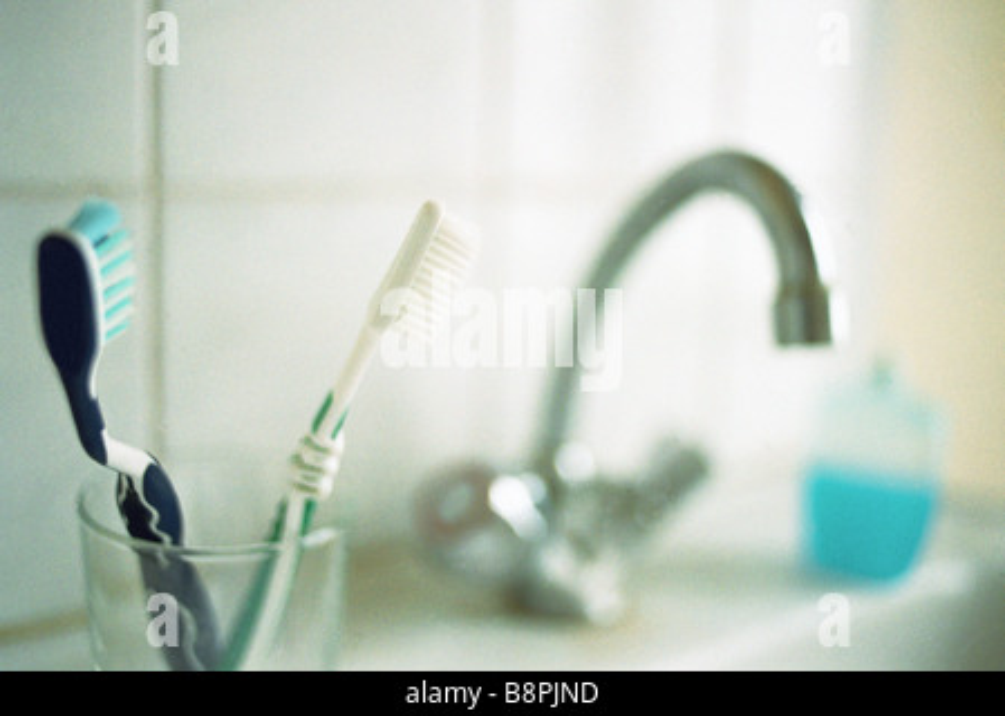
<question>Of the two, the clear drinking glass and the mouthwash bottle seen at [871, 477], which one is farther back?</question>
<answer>mouthwash bottle</answer>
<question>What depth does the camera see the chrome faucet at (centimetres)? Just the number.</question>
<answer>67.5</answer>
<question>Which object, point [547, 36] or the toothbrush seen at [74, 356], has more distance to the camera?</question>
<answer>point [547, 36]</answer>
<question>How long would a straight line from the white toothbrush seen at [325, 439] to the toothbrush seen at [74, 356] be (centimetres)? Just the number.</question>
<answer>8.4</answer>
